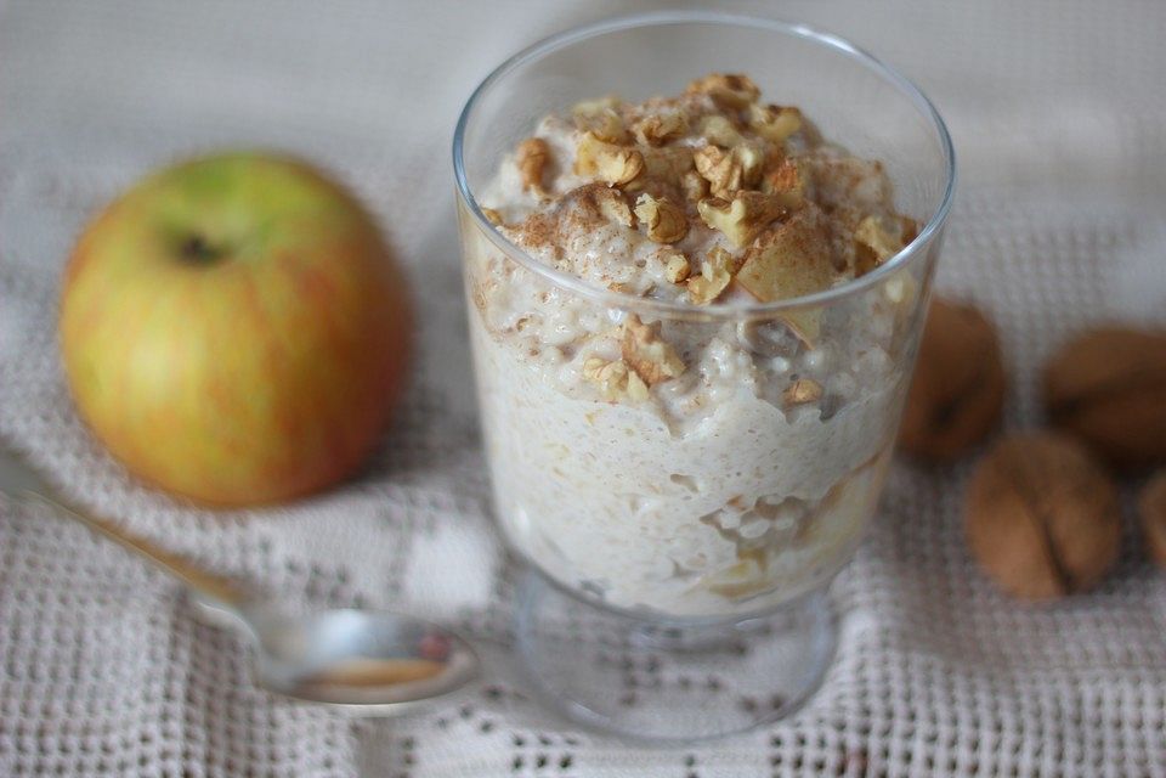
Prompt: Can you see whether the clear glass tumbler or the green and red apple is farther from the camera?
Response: The green and red apple

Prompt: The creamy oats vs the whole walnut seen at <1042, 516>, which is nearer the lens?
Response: The creamy oats

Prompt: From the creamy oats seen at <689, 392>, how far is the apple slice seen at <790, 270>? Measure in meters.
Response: 0.027 meters

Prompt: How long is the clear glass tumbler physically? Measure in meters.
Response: 0.133 meters

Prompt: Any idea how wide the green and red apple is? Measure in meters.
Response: 0.075 meters

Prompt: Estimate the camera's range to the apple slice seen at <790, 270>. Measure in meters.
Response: 0.324 meters

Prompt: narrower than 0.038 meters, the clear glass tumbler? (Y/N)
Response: N

